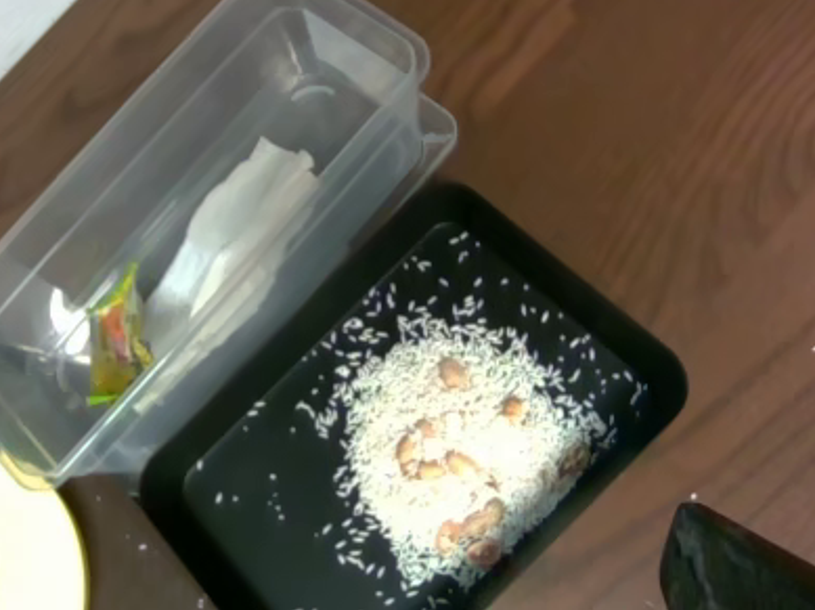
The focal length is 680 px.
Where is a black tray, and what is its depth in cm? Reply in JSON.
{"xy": [248, 453], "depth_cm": 42.9}
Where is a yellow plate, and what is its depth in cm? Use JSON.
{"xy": [38, 596], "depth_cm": 43.7}
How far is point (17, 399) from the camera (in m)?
0.419
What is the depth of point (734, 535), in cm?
8.1
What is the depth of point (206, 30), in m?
0.413
